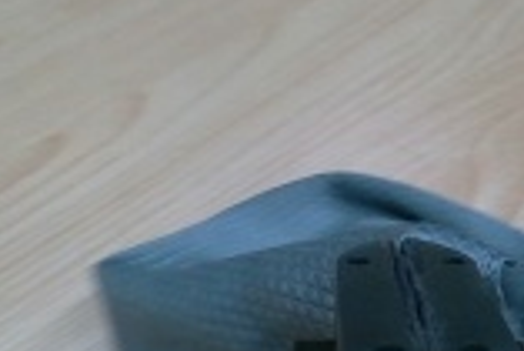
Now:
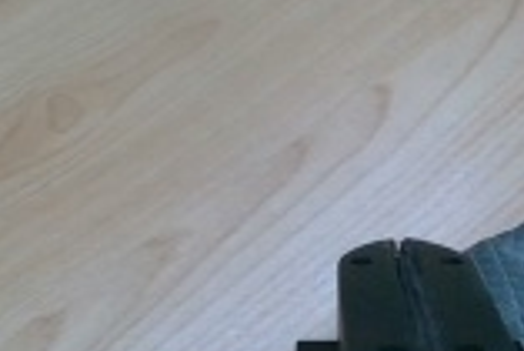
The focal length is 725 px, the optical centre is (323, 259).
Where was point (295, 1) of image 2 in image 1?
[73, 27]
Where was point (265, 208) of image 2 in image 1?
[14, 188]
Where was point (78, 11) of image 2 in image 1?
out of view
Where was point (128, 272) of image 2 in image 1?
out of view
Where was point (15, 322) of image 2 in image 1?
out of view
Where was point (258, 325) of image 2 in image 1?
out of view
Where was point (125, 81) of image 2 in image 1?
out of view
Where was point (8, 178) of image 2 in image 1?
out of view
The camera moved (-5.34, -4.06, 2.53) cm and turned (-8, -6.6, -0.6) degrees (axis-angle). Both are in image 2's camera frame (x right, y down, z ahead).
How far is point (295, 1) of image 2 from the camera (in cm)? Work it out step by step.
In image 1: (73, 27)
Lens distortion: small
Corrected for the turn = (73, 27) rotated by (8, 6.6, 0.6) degrees = (155, -83)
Shift in x = 155 - 295 = -140 px
Pixels from centre = 155 - 323 = -168 px
Depth = (focal length * move right - pixels from centre * move ahead) / shift = (725 * (-5.34) - (-168) * 2.53) / (-140) = (-3871.5 - (-425.04)) / (-140) = -3446.46 / (-140) = 24.6 cm
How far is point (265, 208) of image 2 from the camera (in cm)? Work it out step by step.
In image 1: (14, 188)
Lens distortion: small
Corrected for the turn = (14, 188) rotated by (8, 6.6, 0.6) degrees = (104, 86)
Shift in x = 104 - 265 = -161 px
Pixels from centre = 104 - 323 = -219 px
Depth = (focal length * move right - pixels from centre * move ahead) / shift = (725 * (-5.34) - (-219) * 2.53) / (-161) = (-3871.5 - (-554.07)) / (-161) = -3317.43 / (-161) = 20.6 cm
